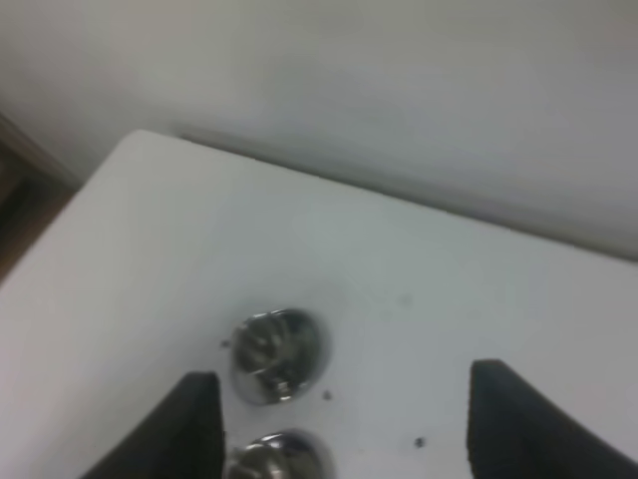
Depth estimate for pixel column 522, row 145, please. Approx. 51.1 cm.
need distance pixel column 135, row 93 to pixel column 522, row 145 Approx. 55.7 cm.
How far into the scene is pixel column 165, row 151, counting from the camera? Approx. 84.8 cm.
